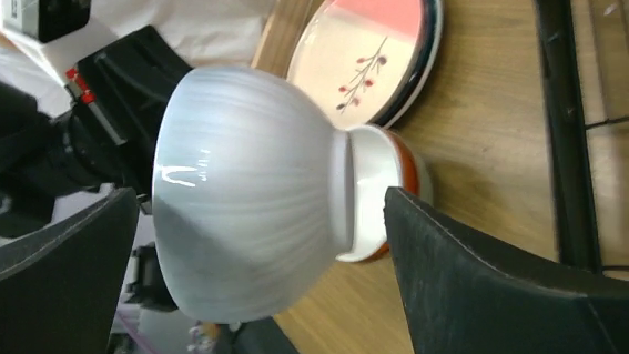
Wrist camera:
1. Judged from the camera's view, is the sentence 'the sprig is not on the gripper's left' false or true?
true
2. Seen from the wrist camera, if the gripper carried a box over to the sprig, which way would the gripper move, right or left?
right
